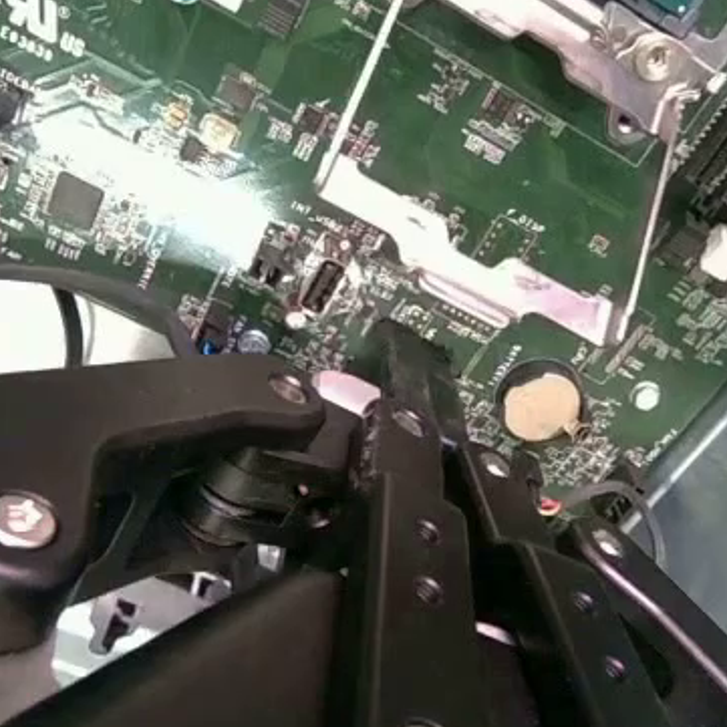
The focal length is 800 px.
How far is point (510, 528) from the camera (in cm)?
11.1
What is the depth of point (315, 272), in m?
0.179
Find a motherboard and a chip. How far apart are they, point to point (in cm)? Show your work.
Motherboard: pixel (121, 105), depth ≈ 17.4 cm
Chip: pixel (73, 202), depth ≈ 18.5 cm
Offset in the image plane ≈ 2.3 cm
Depth offset = 18.5 - 17.4 = 1.1 cm
Distance = sqrt(offset in the image plane^2 + depth offset^2) = sqrt(2.3^2 + 1.1^2) = 2.5 cm
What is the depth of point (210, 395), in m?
0.103
